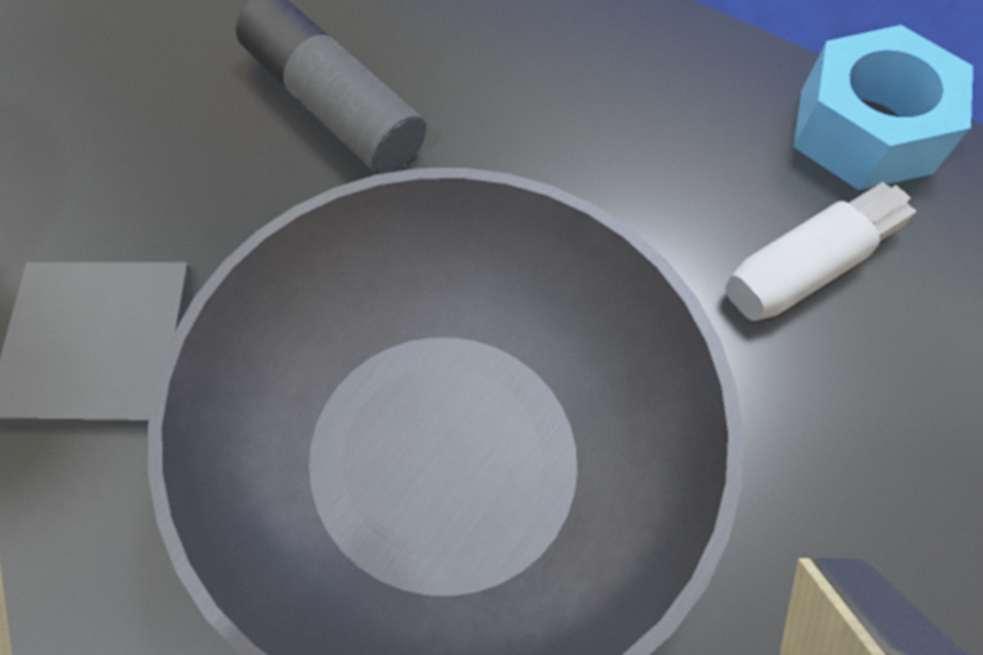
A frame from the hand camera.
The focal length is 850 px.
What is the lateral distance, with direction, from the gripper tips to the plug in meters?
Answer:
Right 0.107 metres.
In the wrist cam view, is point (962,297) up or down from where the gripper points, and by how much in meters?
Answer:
Up 0.002 metres.
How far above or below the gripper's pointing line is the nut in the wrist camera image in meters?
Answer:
Up 0.056 metres.
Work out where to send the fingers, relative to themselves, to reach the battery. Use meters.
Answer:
Left 0.022 metres; up 0.056 metres; forward 0.173 metres.
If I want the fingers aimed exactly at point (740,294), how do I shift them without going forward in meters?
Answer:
Right 0.089 metres; up 0.004 metres.
